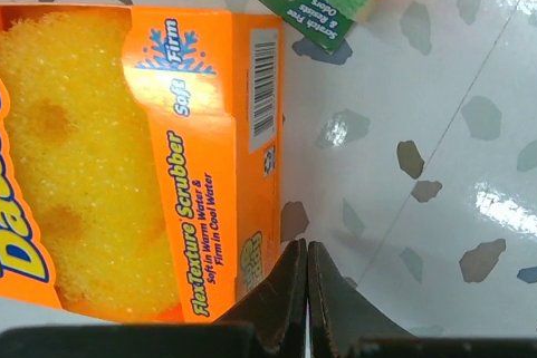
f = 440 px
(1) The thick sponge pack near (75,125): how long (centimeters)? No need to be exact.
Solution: 10
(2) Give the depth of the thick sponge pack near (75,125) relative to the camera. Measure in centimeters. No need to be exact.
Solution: 13
